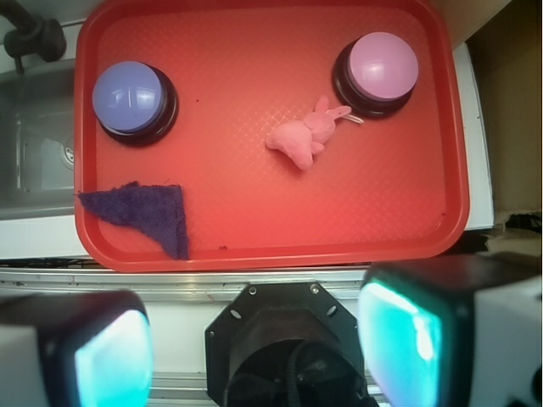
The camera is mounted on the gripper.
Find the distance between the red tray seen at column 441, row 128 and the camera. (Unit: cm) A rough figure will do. 30 cm.
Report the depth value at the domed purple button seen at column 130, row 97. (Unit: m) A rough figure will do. 0.26 m.
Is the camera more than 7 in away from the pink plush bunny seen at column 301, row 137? Yes.
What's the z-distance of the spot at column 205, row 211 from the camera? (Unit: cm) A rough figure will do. 29 cm.
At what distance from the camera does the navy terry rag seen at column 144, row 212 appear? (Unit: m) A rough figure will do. 0.28 m.
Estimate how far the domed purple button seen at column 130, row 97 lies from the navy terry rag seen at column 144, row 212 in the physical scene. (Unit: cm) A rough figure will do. 11 cm.
